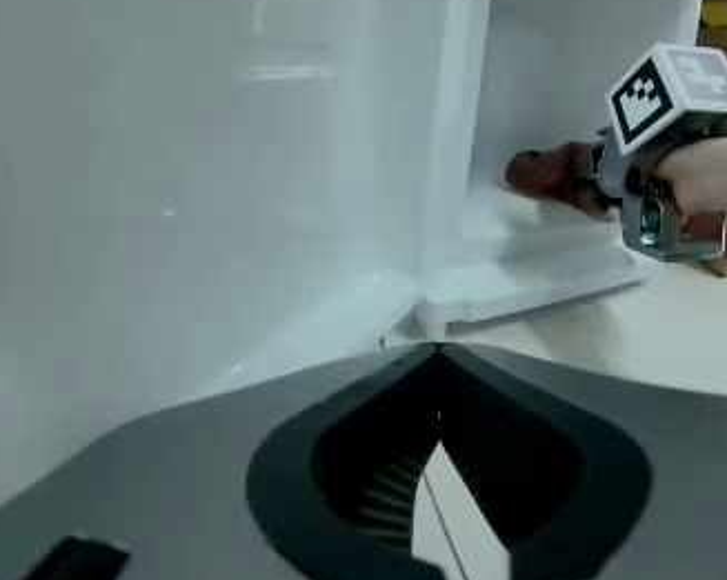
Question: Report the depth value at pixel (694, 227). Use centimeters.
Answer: 18.3 cm

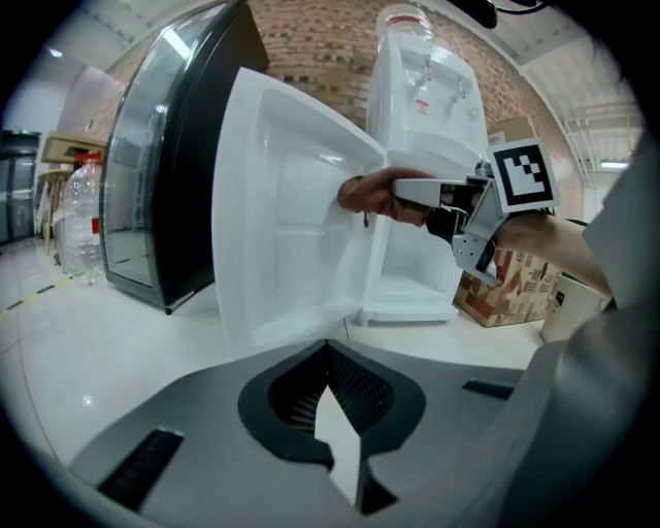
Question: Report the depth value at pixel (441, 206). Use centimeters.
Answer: 15.1 cm

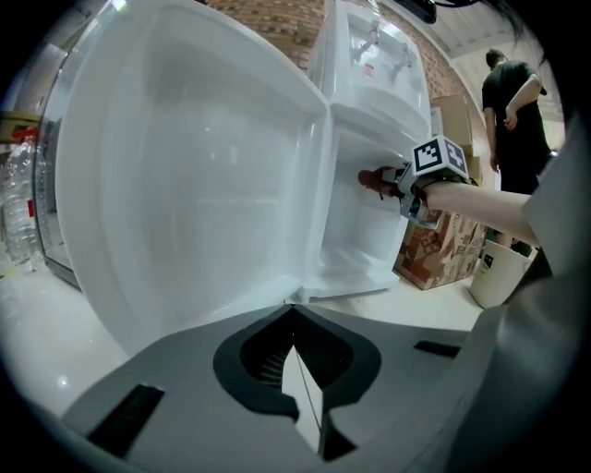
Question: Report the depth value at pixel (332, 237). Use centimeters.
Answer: 48.1 cm

